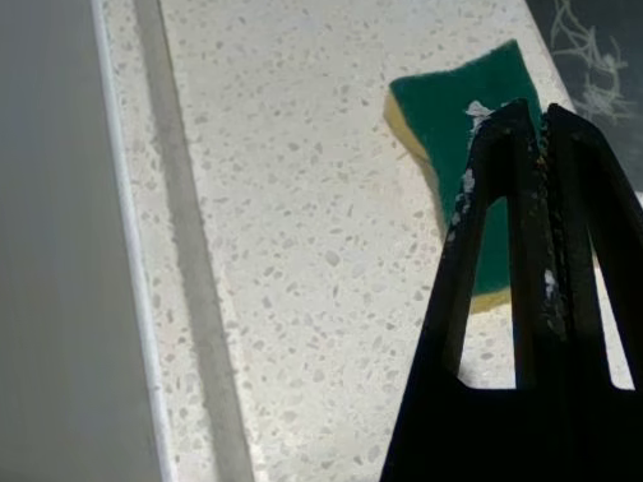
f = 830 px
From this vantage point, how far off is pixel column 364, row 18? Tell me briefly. Estimated at 35.1 cm.
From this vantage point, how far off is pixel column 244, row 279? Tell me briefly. Estimated at 30.8 cm.
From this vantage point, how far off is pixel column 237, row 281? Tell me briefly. Estimated at 30.8 cm.
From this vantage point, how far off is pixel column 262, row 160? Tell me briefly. Estimated at 32.8 cm.
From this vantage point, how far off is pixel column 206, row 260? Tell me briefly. Estimated at 31.0 cm.
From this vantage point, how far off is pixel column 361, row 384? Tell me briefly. Estimated at 28.5 cm.
